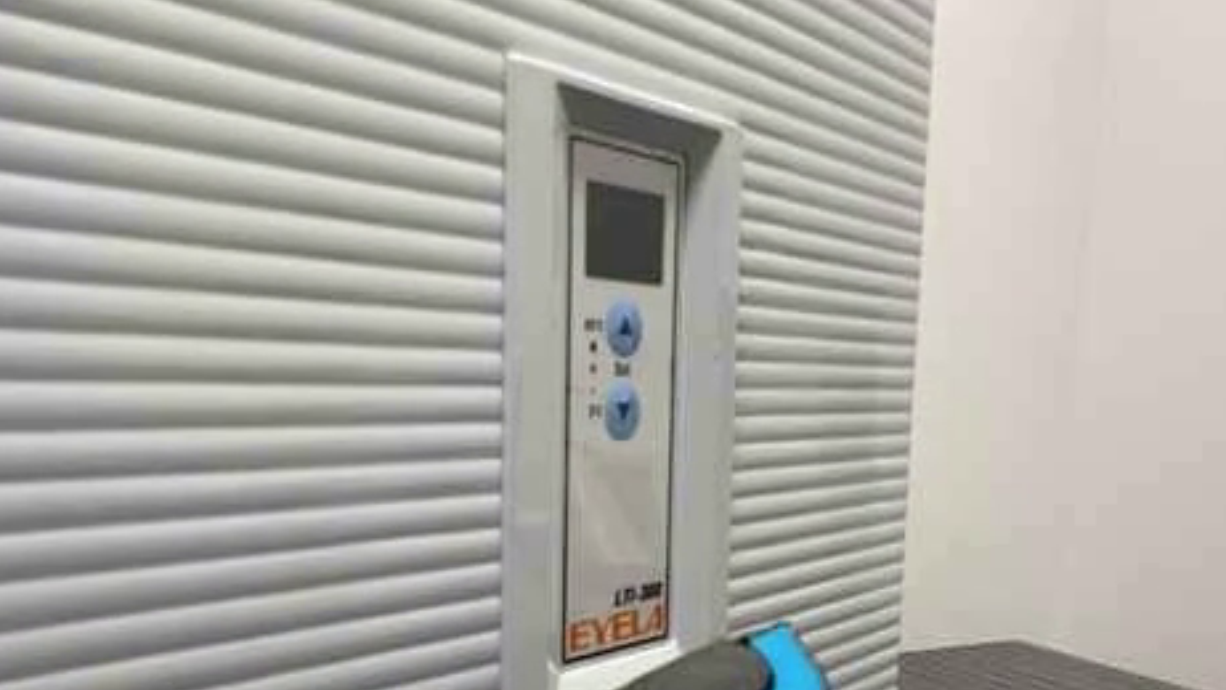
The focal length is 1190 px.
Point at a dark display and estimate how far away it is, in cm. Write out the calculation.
Location: (622, 218)
Opposite edges: (623, 279), (626, 189)
Size in the image = √((626 − 623)² + (279 − 189)²) = 90 px
True size ≈ 2.0 cm
Distance = focal length × true size / size in the image = 1190 × 2.0 / 90 = 26.4 cm
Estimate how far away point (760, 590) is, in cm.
32.5
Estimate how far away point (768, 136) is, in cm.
30.6
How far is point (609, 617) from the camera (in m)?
0.280
